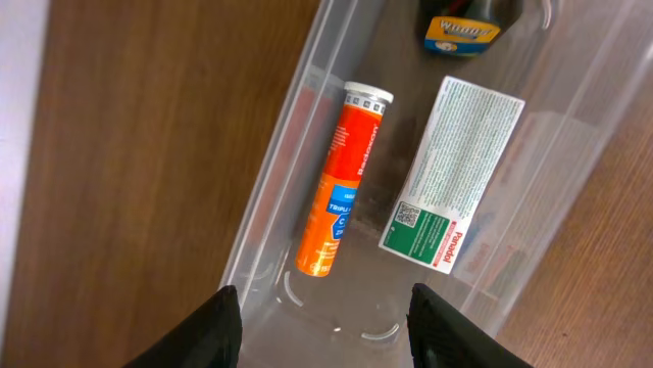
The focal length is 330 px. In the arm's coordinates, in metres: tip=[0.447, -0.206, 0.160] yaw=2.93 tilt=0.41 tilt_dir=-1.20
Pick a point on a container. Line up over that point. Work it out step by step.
Container: pixel (567, 61)
Going straight down, the gripper lands at: (377, 204)
Error right in the picture ≈ 0.124 m
Error up in the picture ≈ 0.101 m
Picture right, in the arm's axes = (cos(yaw), sin(yaw)) = (cos(2.93), sin(2.93)) = (-0.978, 0.210)
Picture up, in the arm's axes = (-sin(yaw), cos(yaw)) = (-0.210, -0.978)
Move = error right × picture right + error up × picture up = 0.124 × (-0.978, 0.210) + 0.101 × (-0.210, -0.978) = (-0.142, -0.073) m
Target = tip + move = (0.447, -0.206) + (-0.142, -0.073) = (0.305, -0.279) m
Length of the move = √((-0.142)² + (-0.073)²) = 0.160 m
Lined up before the move (within 0.02 m)? 0.160 ≥ 0.02, so no
